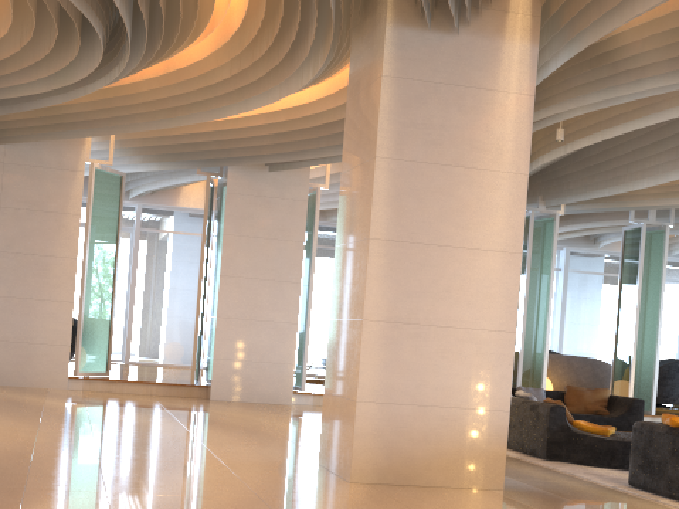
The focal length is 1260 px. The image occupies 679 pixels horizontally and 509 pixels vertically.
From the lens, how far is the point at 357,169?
10249 mm

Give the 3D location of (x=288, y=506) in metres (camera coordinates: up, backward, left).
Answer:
(-1.61, -7.96, 0.33)

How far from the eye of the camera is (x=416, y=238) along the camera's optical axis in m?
9.72

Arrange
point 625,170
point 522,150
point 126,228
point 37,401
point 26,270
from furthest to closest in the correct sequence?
point 126,228 > point 26,270 > point 625,170 > point 37,401 > point 522,150

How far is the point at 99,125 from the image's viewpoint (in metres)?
16.7

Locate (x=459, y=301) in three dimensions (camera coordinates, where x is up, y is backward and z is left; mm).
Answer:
(-366, -9768, -940)

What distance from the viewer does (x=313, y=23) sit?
1079 cm

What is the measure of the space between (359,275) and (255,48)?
3.65 metres

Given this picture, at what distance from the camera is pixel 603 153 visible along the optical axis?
1755 centimetres

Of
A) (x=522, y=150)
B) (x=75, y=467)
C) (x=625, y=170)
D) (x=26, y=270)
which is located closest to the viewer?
(x=75, y=467)

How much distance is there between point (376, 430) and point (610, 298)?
19890 mm

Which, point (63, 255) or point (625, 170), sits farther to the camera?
point (63, 255)

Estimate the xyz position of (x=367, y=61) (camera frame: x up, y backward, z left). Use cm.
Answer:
(154, -1026, -23)

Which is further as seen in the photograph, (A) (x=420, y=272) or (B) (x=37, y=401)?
(B) (x=37, y=401)

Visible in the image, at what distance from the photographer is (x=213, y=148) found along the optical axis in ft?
60.7

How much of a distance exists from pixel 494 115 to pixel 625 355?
1208 centimetres

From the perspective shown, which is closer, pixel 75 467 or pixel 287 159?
pixel 75 467

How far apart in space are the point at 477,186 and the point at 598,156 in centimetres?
831

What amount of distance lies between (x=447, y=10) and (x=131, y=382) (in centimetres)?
1061

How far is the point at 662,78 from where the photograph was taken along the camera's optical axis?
1096cm

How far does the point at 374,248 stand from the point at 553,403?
4125mm

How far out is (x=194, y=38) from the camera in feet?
41.7

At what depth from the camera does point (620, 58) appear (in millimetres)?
11175
